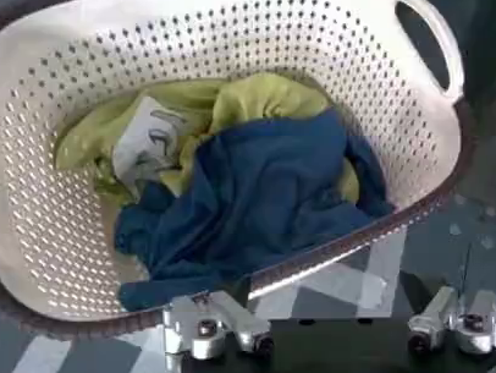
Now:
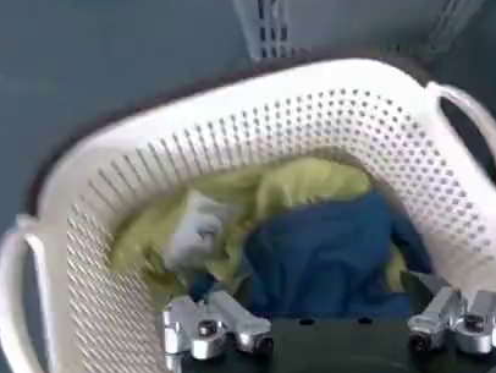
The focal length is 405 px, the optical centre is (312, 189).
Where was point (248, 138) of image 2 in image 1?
[204, 46]
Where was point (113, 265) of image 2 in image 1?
[57, 163]
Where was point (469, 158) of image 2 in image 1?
[421, 64]
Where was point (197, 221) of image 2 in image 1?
[149, 126]
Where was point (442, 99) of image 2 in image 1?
[399, 4]
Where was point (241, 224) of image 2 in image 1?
[195, 136]
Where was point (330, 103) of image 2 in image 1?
[289, 14]
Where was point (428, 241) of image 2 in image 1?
[381, 158]
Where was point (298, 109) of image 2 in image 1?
[256, 17]
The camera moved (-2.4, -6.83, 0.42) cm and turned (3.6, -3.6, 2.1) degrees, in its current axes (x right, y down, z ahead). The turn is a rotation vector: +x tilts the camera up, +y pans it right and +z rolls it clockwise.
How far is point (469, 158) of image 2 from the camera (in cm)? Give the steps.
In image 1: (421, 64)
Lens distortion: small
With the camera's turn undone = (421, 64) rotated by (-3.6, 3.6, -2.1) degrees = (442, 85)
Shift in y = 85 − 158 = -73 px
Pixels from centre = 85 − 189 = -104 px
Depth = (focal length × move down − pixels from centre × move ahead) / shift = (405 × (-6.83) − (-104) × 0.42) / (-73) = (-2766.15 − (-43.68)) / (-73) = -2722.47 / (-73) = 37.3 cm
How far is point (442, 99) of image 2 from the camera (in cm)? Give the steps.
In image 1: (399, 4)
Lens distortion: small
With the camera's turn undone = (399, 4) rotated by (-3.6, 3.6, -2.1) degrees = (417, 28)
Shift in y = 28 − 99 = -71 px
Pixels from centre = 28 − 189 = -161 px
Depth = (focal length × move down − pixels from centre × move ahead) / shift = (405 × (-6.83) − (-161) × 0.42) / (-71) = (-2766.15 − (-67.62)) / (-71) = -2698.53 / (-71) = 38.0 cm
